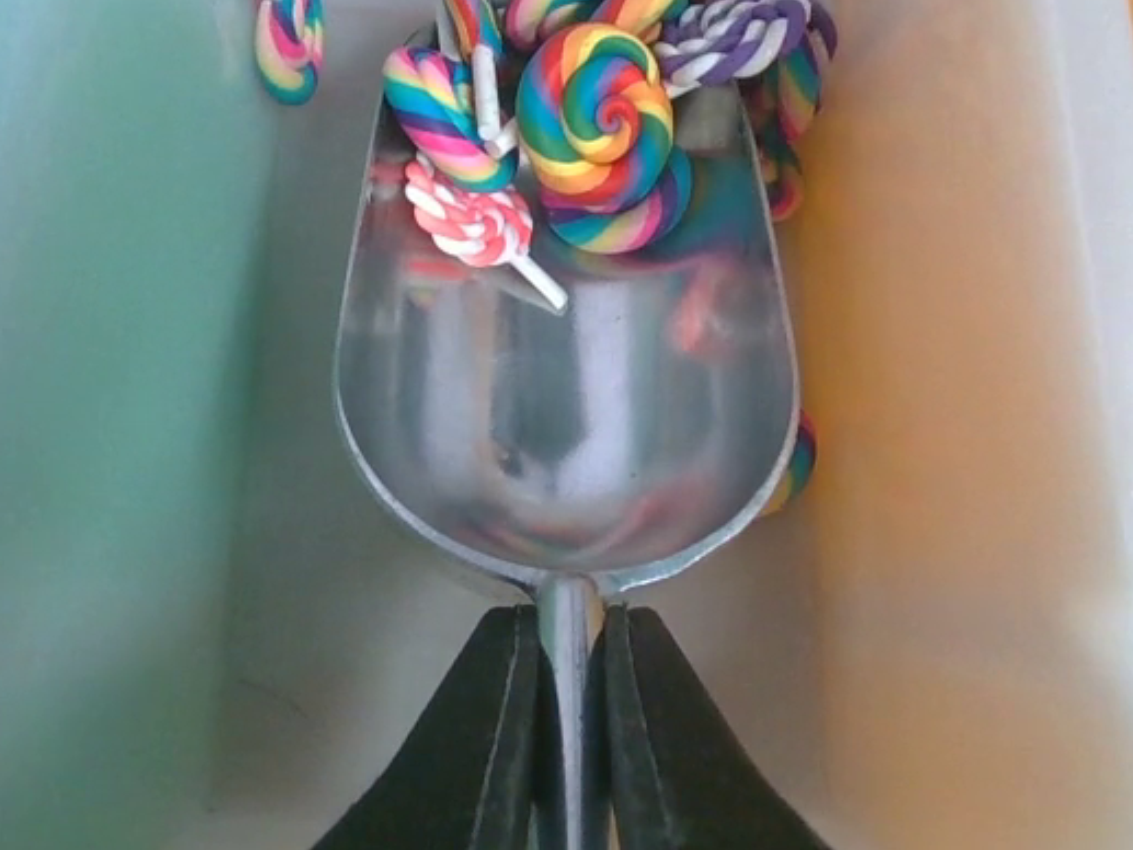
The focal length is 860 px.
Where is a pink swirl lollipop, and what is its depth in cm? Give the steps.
Position in the image: (476, 228)
Edge pixels: (471, 264), (508, 192)
Apparent size = √((508 − 471)² + (264 − 192)²) = 81 px
Real size ≈ 1.3 cm
Depth = focal length × real size / apparent size = 860 × 1.3 / 81 = 13.8 cm
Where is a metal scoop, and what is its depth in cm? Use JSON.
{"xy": [579, 450], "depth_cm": 12.3}
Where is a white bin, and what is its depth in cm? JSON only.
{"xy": [165, 640], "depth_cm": 11.5}
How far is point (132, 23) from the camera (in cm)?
9.9
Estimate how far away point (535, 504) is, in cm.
11.6
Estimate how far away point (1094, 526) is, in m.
0.082
